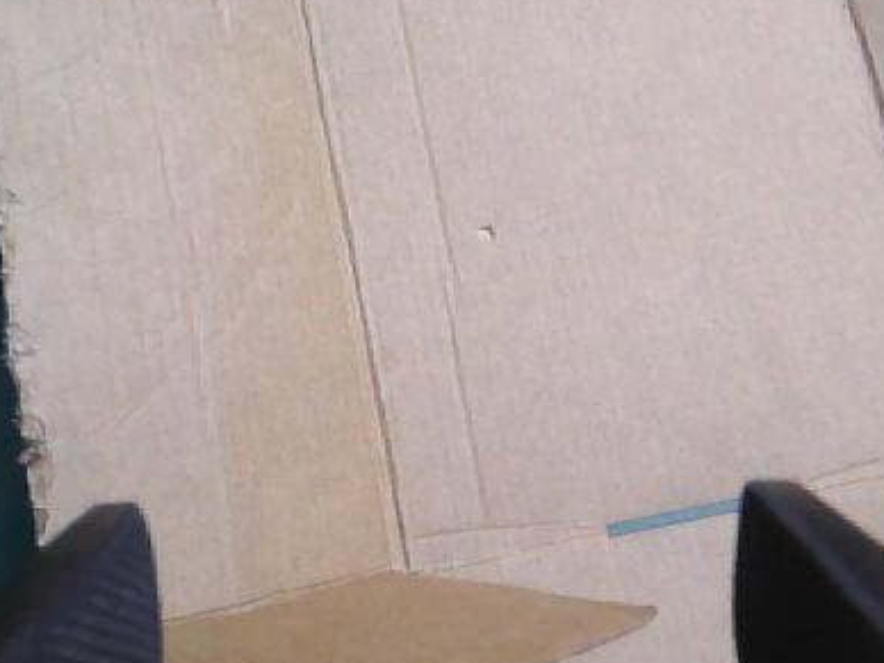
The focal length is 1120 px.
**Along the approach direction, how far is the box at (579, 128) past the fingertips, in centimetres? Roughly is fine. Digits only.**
24

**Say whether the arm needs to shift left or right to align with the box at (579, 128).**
right

